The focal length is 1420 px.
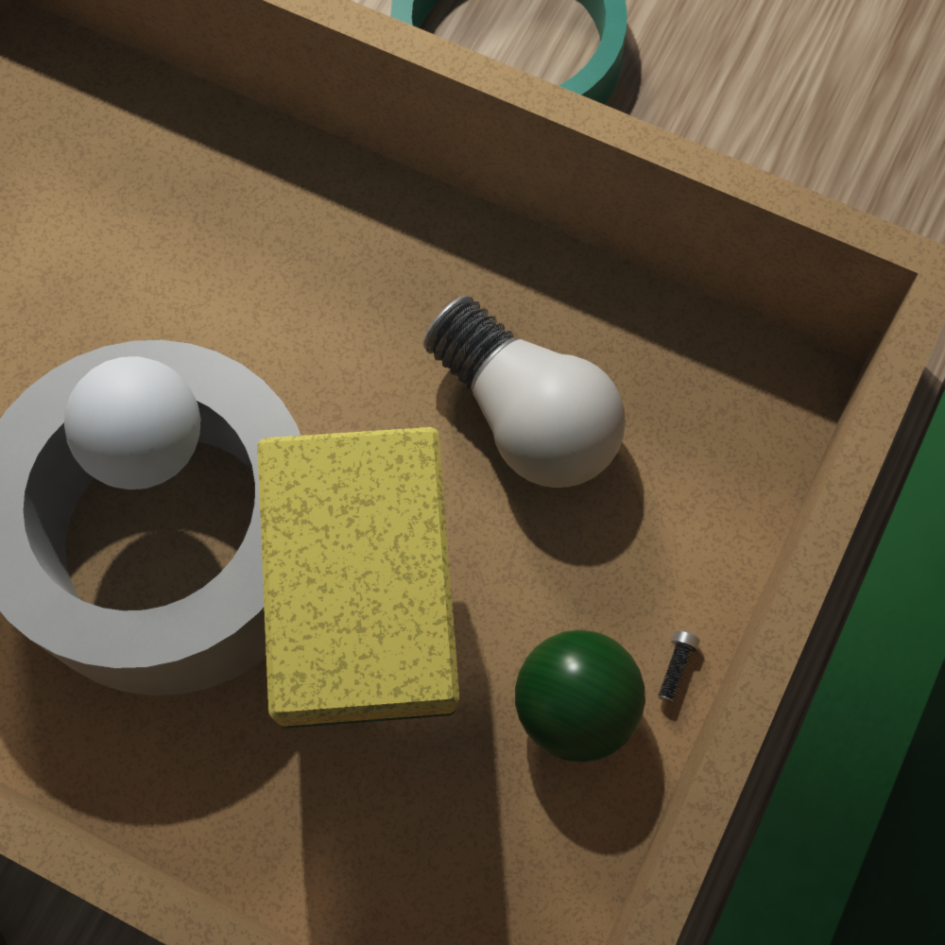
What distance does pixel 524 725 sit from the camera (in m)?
0.460

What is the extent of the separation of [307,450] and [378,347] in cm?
10.8

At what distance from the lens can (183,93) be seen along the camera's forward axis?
570 millimetres

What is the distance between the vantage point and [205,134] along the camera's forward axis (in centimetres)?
56.3

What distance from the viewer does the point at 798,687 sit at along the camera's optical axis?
490 millimetres

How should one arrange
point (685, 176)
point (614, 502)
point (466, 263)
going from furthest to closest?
1. point (466, 263)
2. point (614, 502)
3. point (685, 176)

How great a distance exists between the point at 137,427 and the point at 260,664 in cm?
10.2

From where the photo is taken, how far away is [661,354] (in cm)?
52.8

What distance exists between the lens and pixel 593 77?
21.42 inches

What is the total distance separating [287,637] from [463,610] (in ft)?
0.312

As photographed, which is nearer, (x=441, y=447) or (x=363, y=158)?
(x=441, y=447)

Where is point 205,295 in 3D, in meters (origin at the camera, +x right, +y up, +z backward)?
(-0.102, 0.068, -0.540)

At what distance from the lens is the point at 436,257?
54.4cm

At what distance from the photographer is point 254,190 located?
55.5 centimetres

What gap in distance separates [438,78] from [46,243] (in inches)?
6.72

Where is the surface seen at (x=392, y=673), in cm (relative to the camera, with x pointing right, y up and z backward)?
(-2.3, -5.9, -41.6)

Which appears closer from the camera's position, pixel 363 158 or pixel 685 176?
pixel 685 176

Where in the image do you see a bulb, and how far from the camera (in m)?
(531,397), 0.476 m
